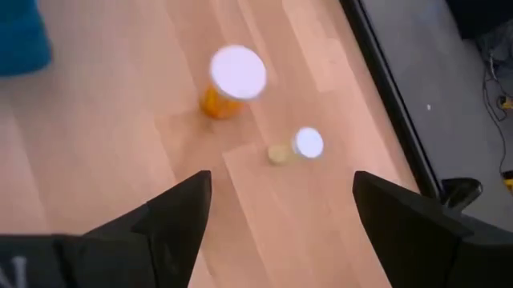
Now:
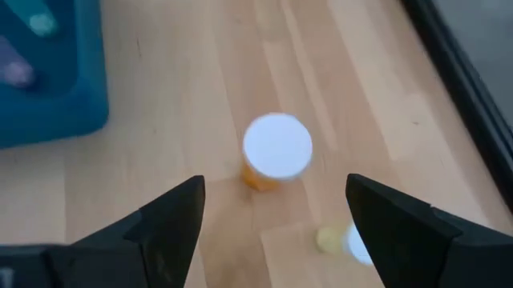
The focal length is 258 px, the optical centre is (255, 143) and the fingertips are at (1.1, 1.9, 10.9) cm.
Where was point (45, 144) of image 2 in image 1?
out of view
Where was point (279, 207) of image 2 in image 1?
[236, 131]
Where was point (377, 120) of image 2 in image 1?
[306, 59]
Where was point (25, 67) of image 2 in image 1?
out of view
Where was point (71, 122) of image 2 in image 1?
[13, 58]
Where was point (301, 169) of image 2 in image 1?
[258, 91]
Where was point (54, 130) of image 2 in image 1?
out of view
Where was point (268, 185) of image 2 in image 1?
[229, 110]
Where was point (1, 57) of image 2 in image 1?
out of view
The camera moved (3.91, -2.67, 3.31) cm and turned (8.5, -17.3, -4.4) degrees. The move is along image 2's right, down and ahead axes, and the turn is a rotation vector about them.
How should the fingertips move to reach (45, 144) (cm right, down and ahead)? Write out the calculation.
Match in image 1: out of view, so can't triangulate
Estimated depth: about 22.1 cm
Right of the camera: about -18.2 cm
Down from the camera: about 0.0 cm
From the fingertips = (right, down, depth) - fingertips = (-18.2, 0.0, 22.1) - (1.1, 1.9, 10.9) = (-19.3, -1.9, 11.2) cm
Is that point where the fingertips would close? no
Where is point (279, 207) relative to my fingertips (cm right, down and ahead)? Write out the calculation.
Match in image 1: (236, 131)
Lens distortion: small
Without the rotation = (236, 131) rotated by (-8.5, 17.3, 4.4) degrees = (315, 171)
Parallax in x = 315 - 279 = 36 px
Pixels from centre = 315 - 255 = 60 px
Depth = (focal length * move right - pixels from centre * move ahead) / parallax = (258 * 3.91 - 60 * 3.31) / 36 = (1008.78 - 198.6) / 36 = 810.18 / 36 = 22.5 cm
Right of the camera = (x - centre x) * depth / focal length = (279 - 255) * 22.5 / 258 = 2.1 cm
Down from the camera = (y - centre y) * depth / focal length = (207 - 143) * 22.5 / 258 = 5.6 cm
From the fingertips = (right, down, depth) - fingertips = (2.1, 5.6, 22.5) - (1.1, 1.9, 10.9) = (1.0, 3.7, 11.6) cm
Is that point where the fingertips would close? no
